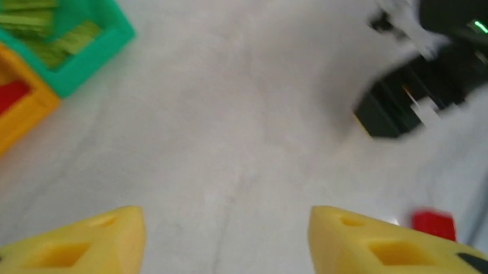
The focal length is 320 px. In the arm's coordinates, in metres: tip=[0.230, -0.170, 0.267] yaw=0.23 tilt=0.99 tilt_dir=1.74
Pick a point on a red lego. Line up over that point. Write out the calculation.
Red lego: pixel (433, 224)
Spot straight below the gripper: (202, 269)
Error right in the picture ≈ 0.237 m
Error up in the picture ≈ 0.038 m
Picture right, in the arm's axes = (cos(yaw), sin(yaw)) = (cos(0.23), sin(0.23)) = (0.974, 0.228)
Picture up, in the arm's axes = (-sin(yaw), cos(yaw)) = (-0.228, 0.974)
Move = error right * picture right + error up * picture up = 0.237 * (0.974, 0.228) + 0.038 * (-0.228, 0.974) = (0.222, 0.091) m
Target = tip + move = (0.230, -0.170) + (0.222, 0.091) = (0.452, -0.079) m
Distance to move = sqrt(0.222^2 + 0.091^2) = 0.240 m
Lined up before moving (within 0.02 m)? 0.240 >= 0.02, so no
